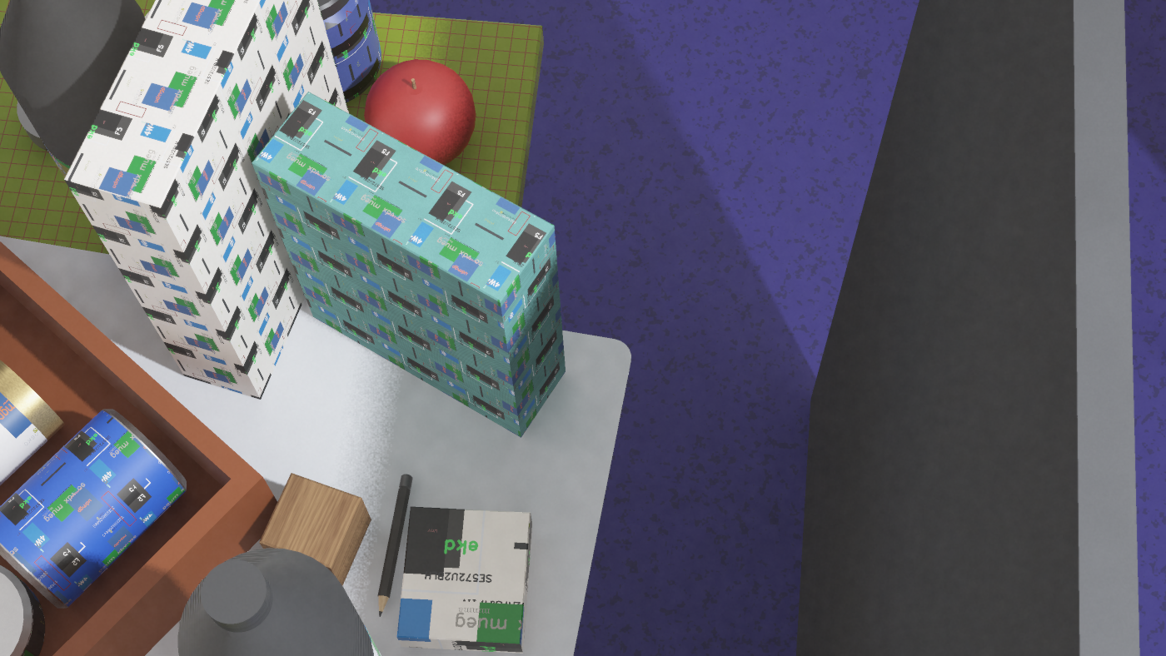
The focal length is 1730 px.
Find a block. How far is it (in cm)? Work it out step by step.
Pixel: (318, 524)
Edges: (276, 506), (359, 545)
Apparent size = sqrt((359 - 276)^2 + (545 - 506)^2) = 92 px
True size: about 5.9 cm
Depth = focal length * true size / apparent size = 1730 * 5.9 / 92 = 110.9 cm
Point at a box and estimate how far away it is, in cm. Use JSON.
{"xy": [417, 261], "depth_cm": 97.1}
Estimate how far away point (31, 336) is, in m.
1.182
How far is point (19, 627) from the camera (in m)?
1.065
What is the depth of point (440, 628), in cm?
107.0
